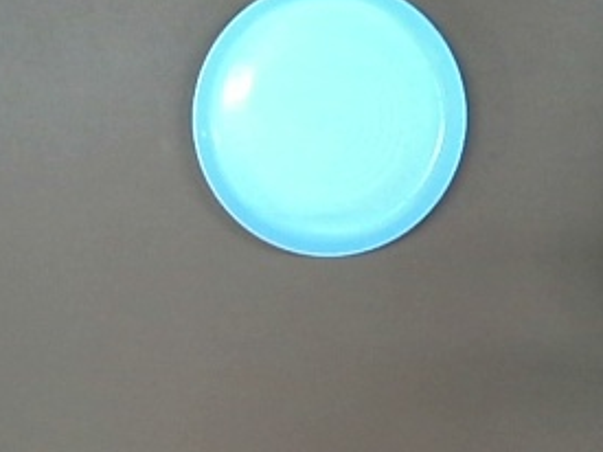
Let me know the depth of the spot at pixel 428,42. (Unit: centimeters) A rough figure will do.
Answer: ~58cm.
Is the spot at pixel 538,400 less than 25cm from the camera? Write 1 for yes and 0 for no.
Answer: 0
How far apart, point to point, are the spot at pixel 139,207 and the spot at pixel 538,400? (Unit: centimeters) A rough figure will do.
Answer: ~32cm.
